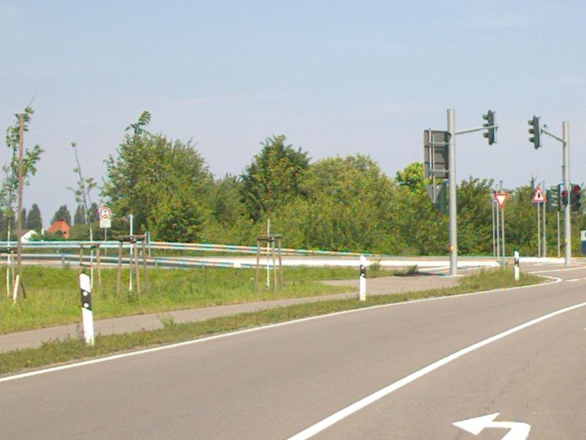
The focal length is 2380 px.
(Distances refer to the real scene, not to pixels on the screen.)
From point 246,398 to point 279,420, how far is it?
2.70 m

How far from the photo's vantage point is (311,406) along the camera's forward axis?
21.1 m

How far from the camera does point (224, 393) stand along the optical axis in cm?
2284

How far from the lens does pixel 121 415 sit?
2008 cm

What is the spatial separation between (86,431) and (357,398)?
4462mm

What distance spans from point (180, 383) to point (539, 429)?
244 inches

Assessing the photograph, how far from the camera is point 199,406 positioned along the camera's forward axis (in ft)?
68.9

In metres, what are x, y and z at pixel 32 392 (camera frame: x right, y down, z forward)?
(-2.48, 1.63, 22.80)

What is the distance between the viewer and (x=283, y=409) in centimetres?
2085

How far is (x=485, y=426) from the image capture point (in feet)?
63.1

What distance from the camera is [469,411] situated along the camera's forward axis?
20620 millimetres

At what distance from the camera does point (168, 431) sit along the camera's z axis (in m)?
18.5

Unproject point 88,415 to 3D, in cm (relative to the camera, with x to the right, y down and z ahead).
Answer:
(-170, 162, 1995)

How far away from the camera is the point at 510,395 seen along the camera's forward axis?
22955 mm

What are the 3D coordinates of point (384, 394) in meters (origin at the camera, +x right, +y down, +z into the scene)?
(0.88, 1.67, 22.92)
